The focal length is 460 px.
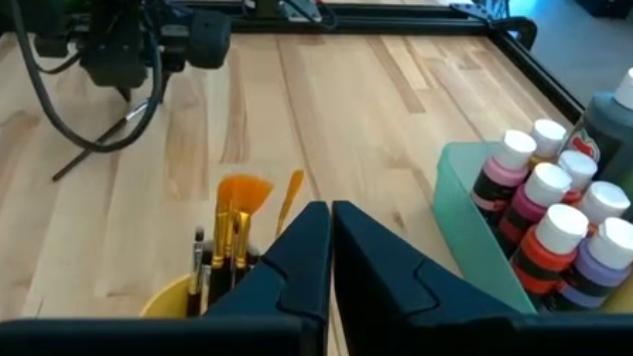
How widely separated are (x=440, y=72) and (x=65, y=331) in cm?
65.2

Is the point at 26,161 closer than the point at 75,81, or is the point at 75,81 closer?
the point at 26,161

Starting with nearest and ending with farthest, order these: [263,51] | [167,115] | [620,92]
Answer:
[620,92]
[167,115]
[263,51]

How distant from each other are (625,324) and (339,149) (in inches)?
18.04

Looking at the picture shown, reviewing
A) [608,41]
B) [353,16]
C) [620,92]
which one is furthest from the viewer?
[608,41]

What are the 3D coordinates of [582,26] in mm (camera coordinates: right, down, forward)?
(1693, -969, 2906)

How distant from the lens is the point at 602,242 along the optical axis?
0.307m

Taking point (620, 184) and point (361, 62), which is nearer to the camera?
point (620, 184)

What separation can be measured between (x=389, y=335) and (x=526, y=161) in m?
0.340

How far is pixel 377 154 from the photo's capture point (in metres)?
0.493

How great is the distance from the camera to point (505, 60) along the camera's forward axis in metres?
0.687

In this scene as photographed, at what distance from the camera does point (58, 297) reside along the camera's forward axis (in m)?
0.332

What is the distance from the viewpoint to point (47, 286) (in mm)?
337

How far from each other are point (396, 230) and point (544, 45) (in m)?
2.645

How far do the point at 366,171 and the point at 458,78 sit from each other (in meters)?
0.250

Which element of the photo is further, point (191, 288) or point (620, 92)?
point (620, 92)

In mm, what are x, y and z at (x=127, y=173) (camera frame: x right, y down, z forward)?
(-180, -5, 430)

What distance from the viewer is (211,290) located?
0.777ft

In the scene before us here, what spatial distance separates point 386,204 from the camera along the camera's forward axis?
44.2 centimetres

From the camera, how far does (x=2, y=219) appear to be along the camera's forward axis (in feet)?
1.223

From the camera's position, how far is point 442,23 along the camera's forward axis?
719 millimetres

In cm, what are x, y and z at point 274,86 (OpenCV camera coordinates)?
(-5.3, -11.4, 56.5)

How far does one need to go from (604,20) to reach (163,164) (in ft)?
11.246
